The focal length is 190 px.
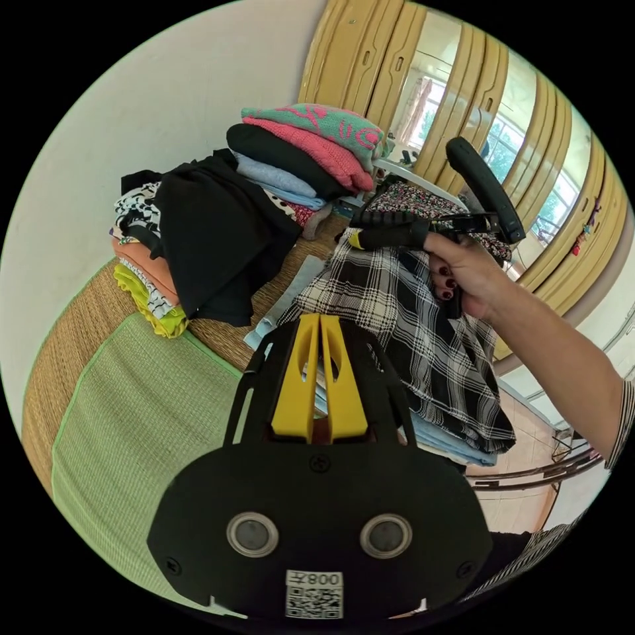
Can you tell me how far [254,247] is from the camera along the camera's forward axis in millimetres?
197

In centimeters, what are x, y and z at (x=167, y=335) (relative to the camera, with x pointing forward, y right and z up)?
(23.2, -23.8, -1.7)

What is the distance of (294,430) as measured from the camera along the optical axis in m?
0.062

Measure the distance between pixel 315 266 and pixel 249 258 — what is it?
0.555ft

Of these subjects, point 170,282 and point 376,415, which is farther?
point 170,282

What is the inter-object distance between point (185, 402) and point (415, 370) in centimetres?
28.6

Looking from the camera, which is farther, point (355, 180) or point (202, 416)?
point (355, 180)

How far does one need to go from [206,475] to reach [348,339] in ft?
0.290

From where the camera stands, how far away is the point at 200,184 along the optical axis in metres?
0.170

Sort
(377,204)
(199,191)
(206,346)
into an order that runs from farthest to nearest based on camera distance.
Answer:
(377,204) > (206,346) > (199,191)

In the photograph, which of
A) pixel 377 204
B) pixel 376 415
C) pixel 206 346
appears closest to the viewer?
pixel 376 415

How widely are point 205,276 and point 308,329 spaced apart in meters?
0.144

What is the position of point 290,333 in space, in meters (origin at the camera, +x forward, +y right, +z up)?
(0.106, -0.017, -0.005)

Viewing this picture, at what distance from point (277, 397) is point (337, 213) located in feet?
1.982

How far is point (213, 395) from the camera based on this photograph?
222 mm

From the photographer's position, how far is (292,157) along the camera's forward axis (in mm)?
324

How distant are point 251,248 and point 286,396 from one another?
18.1cm

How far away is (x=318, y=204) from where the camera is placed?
405 millimetres

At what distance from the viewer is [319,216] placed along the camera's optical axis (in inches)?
16.39

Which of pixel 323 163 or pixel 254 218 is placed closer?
pixel 254 218

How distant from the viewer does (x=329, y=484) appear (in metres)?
0.041

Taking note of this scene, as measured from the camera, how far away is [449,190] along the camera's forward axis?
54.5cm

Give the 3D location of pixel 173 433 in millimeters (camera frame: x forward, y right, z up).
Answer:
(177, -196, -146)
